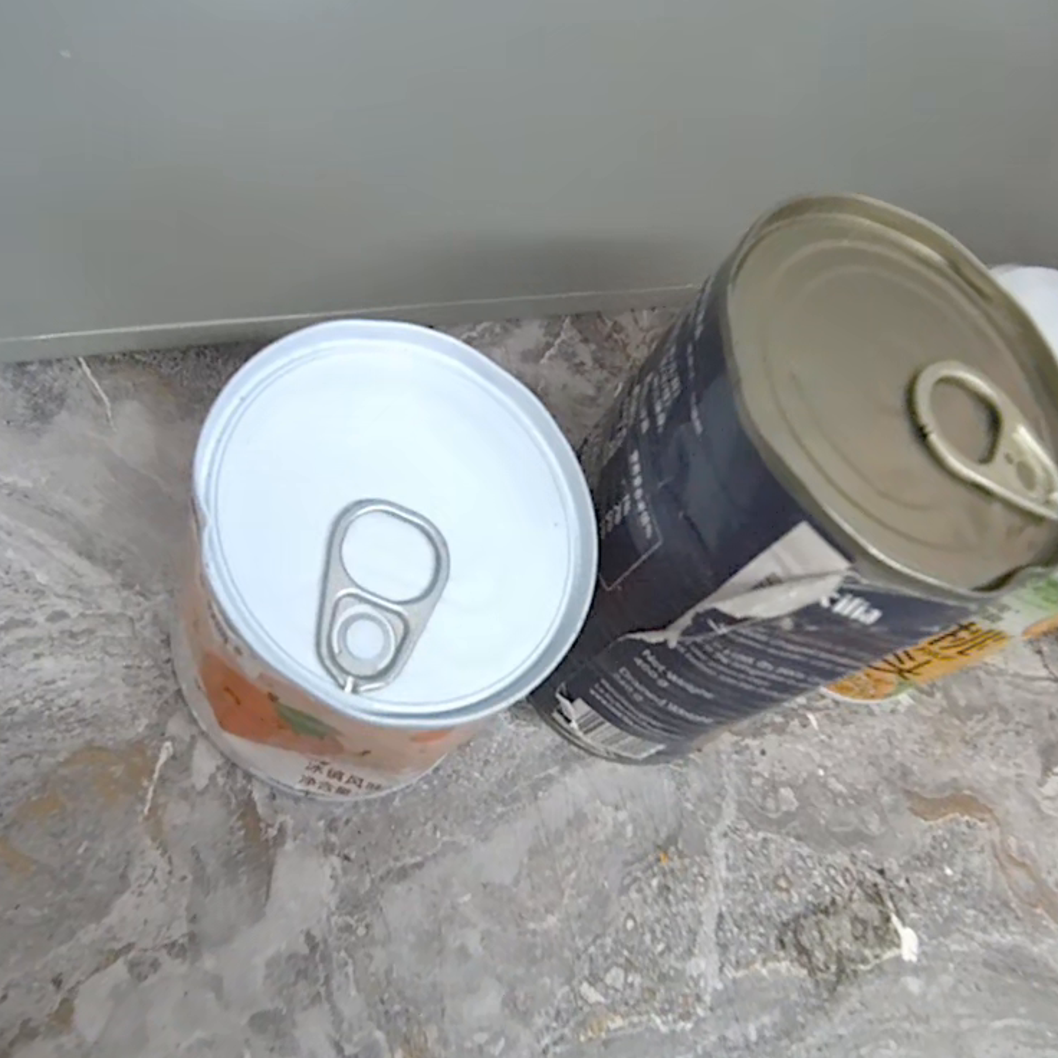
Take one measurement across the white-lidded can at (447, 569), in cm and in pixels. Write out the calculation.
Physical span ≈ 7.1 cm
Opposite edges: (195, 541), (589, 586)
Span in the image = √((589 - 195)² + (586 - 541)²) = 397 px
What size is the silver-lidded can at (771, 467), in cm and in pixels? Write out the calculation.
Physical span ≈ 9.1 cm
Opposite edges: (599, 562), (1033, 325)
Span in the image = √((1033 - 599)² + (562 - 325)²) = 494 px
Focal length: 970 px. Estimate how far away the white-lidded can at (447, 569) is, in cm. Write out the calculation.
Depth = focal length · physical span / span in the image = 970 · 7.1 / 397 = 17.3 cm
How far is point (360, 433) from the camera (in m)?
0.177
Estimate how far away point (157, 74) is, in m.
0.166
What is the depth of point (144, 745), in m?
0.204
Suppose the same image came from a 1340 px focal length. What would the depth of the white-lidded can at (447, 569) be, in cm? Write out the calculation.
Depth = focal length · physical span / span in the image = 1340 · 7.1 / 397 = 24.0 cm
